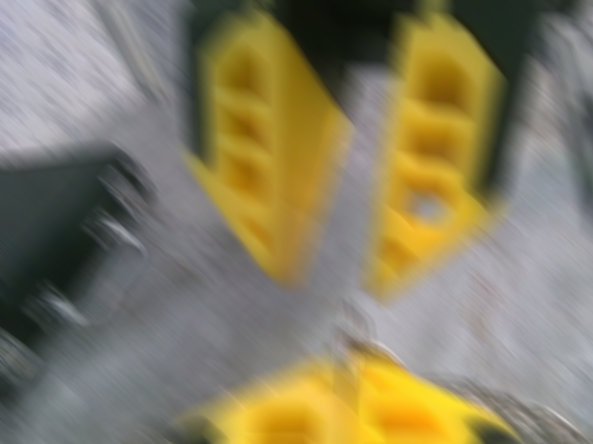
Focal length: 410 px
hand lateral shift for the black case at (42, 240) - left: 267 mm
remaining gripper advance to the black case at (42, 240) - 247 mm
